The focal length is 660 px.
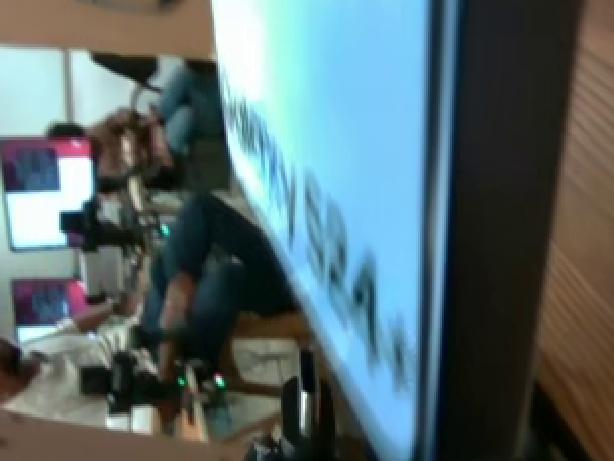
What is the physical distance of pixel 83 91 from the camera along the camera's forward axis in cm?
399.7

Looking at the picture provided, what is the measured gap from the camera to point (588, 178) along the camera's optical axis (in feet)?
1.219

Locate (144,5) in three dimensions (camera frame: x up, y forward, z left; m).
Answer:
(0.253, 0.741, 0.182)

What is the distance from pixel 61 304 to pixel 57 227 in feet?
1.714

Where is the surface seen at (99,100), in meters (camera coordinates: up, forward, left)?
(0.793, 4.029, 1.256)

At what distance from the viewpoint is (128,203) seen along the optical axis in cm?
328.7

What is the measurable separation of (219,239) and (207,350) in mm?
358

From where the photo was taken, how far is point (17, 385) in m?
2.153

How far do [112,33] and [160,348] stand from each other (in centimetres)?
138.7

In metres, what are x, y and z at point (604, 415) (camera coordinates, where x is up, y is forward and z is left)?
(-0.106, 0.368, -0.171)

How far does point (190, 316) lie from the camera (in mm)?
2048

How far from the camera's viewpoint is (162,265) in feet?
7.141

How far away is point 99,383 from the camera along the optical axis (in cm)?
204.5

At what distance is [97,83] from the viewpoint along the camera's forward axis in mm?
4004

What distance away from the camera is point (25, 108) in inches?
155.19
